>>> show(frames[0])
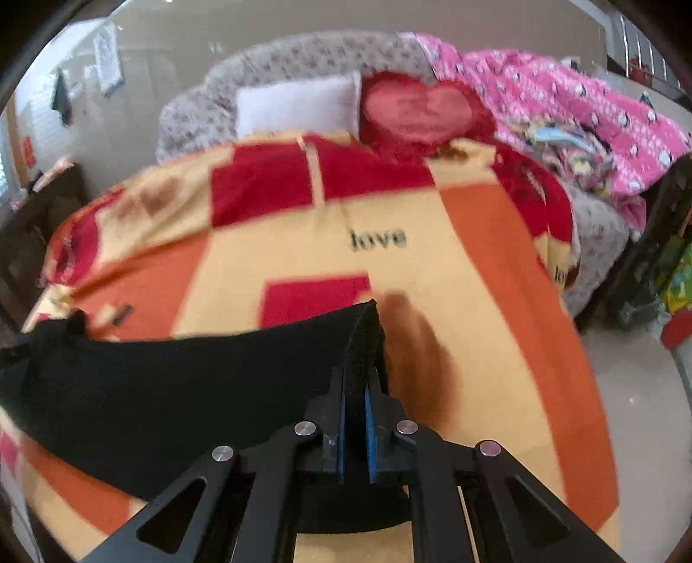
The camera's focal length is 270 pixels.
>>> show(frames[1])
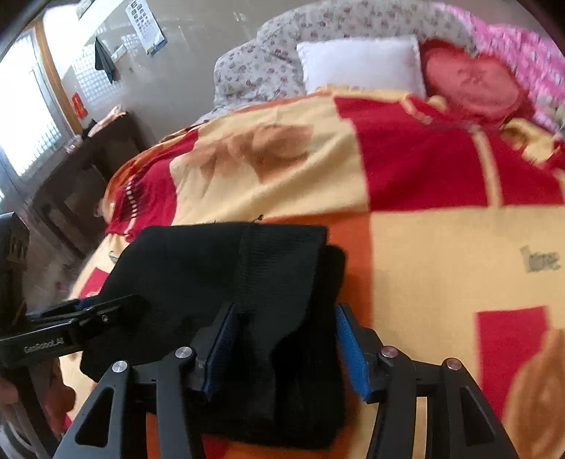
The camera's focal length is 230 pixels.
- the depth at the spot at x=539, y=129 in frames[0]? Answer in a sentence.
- The spot at x=539, y=129 in frames[0] has a depth from the camera of 45.9cm.
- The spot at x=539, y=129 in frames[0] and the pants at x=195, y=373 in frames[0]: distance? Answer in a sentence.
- Taking depth into account, the spot at x=539, y=129 in frames[0] and the pants at x=195, y=373 in frames[0] are 86.8cm apart.
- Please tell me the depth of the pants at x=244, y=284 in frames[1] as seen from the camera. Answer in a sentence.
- The pants at x=244, y=284 in frames[1] appears at a camera distance of 12.7cm.
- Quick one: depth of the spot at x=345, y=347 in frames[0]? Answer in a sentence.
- The distance from the camera to the spot at x=345, y=347 in frames[0] is 13.2cm.
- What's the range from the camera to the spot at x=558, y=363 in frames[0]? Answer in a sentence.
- From the lens, the spot at x=558, y=363 in frames[0] is about 13.9cm away.
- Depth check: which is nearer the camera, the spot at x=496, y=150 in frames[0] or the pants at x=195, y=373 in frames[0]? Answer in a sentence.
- Looking at the spot at x=496, y=150 in frames[0] and the pants at x=195, y=373 in frames[0], what sits nearer the lens is the pants at x=195, y=373 in frames[0].
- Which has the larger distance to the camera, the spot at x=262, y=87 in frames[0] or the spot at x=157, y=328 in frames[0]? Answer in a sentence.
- In terms of distance to the camera, between the spot at x=262, y=87 in frames[0] and the spot at x=157, y=328 in frames[0] the larger belongs to the spot at x=262, y=87 in frames[0].
